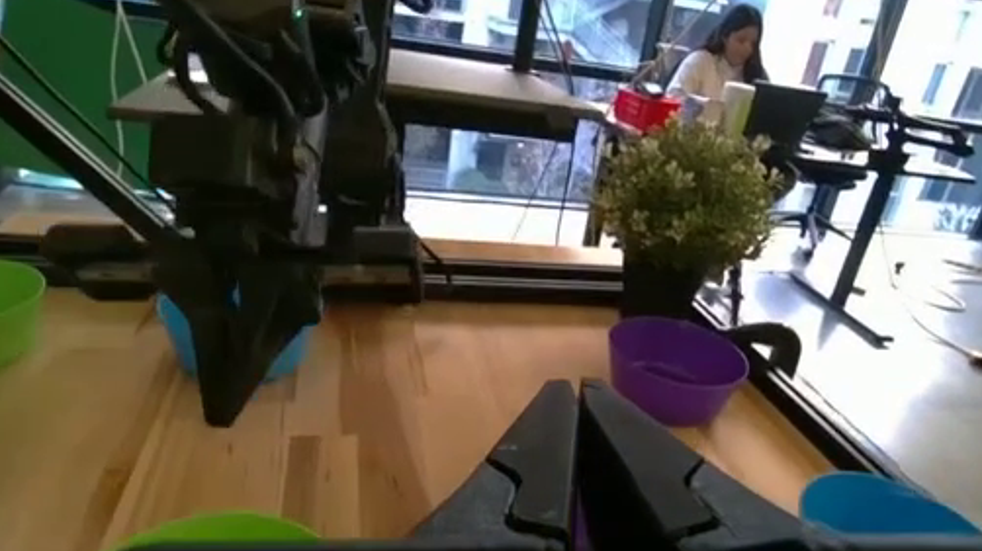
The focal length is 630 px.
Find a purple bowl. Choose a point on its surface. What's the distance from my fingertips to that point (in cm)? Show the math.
Where the fingertips would meet: pixel (581, 402), depth ≈ 10.9 cm
Purple bowl: pixel (650, 340), depth ≈ 58.0 cm
Ahead = object depth − fingertip depth = 58.0 − 10.9 = 47.1 cm
Right of the fingertips ≈ 10.9 cm
Down from the fingertips ≈ 2.3 cm
Total distance = √(ahead² + right² + down²) = √(47.1² + 10.9² + 2.3²) = 48.4 cm
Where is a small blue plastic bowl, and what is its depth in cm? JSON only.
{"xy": [857, 503], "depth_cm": 40.1}
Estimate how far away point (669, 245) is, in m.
0.565
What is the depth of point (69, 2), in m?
2.607
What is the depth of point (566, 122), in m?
1.124
